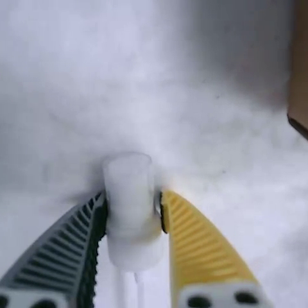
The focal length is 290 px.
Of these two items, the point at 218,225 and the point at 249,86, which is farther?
the point at 218,225

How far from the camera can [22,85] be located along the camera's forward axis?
0.336ft

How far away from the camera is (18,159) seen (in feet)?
0.376

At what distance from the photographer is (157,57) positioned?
0.103 m

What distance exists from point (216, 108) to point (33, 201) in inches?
3.37

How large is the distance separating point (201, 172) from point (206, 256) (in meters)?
0.043

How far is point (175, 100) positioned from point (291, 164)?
2.27 inches

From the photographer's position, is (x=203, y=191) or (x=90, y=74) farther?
(x=203, y=191)

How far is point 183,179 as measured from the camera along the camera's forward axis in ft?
0.410

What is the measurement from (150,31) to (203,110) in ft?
0.114

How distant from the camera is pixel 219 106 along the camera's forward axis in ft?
0.368

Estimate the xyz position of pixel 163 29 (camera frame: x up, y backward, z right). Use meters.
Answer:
(0.042, -0.099, 0.003)

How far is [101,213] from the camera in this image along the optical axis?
11.2 cm

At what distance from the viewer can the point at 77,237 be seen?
0.094 metres

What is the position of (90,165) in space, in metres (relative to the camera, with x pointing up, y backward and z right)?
(-0.005, -0.118, -0.026)

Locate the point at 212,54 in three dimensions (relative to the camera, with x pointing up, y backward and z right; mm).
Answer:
(35, -104, 21)

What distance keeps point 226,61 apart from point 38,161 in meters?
0.082

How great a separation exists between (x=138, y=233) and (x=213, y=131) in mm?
51

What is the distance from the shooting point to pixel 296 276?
15.6 cm

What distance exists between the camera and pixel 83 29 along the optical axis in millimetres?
97
